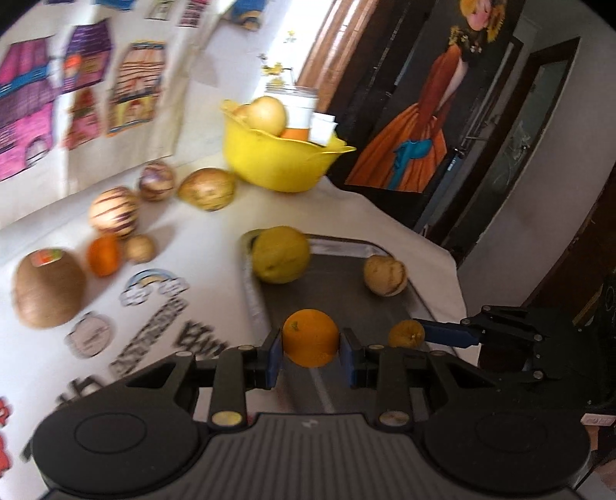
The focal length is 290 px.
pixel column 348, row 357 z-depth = 4.5 in.
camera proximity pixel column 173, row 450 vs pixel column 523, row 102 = Pixel column 173, row 450.
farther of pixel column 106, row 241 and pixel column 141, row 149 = Pixel column 141, row 149.
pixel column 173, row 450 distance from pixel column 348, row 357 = 3.2 in.
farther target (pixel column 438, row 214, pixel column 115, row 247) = Pixel column 438, row 214.
